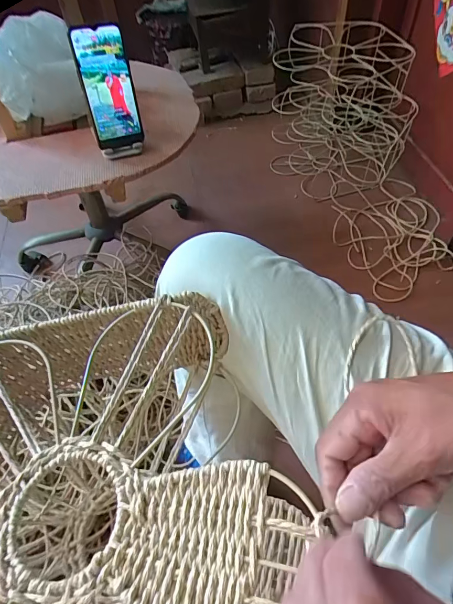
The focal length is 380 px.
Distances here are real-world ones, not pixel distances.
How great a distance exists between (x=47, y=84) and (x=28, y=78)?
33 millimetres

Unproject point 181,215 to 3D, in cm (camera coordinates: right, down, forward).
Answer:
(-13.3, -25.3, 111.6)

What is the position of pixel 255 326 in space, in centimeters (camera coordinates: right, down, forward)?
(2.6, 2.3, 34.6)

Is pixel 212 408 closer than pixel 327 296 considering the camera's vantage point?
No

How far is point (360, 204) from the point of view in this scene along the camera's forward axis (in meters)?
1.12

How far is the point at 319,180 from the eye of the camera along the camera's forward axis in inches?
44.69

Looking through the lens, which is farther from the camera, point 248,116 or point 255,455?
point 248,116

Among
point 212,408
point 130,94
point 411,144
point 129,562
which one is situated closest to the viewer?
point 129,562

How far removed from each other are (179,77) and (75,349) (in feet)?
2.00

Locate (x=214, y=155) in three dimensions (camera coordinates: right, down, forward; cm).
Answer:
(-4.1, -49.0, 127.6)

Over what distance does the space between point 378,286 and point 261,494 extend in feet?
2.61

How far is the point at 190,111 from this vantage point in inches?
28.24

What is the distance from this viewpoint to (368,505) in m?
0.25

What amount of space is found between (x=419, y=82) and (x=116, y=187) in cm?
98.5

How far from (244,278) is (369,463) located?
180 millimetres

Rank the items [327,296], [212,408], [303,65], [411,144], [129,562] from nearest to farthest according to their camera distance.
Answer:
[129,562], [327,296], [212,408], [303,65], [411,144]

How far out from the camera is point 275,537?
12.78 inches

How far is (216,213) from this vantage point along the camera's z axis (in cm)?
121.2

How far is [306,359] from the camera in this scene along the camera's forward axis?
0.34m

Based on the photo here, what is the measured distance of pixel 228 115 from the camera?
4.644ft

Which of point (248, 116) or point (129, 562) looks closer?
point (129, 562)

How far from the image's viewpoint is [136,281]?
2.793ft

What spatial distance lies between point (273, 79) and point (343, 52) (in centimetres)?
40.5
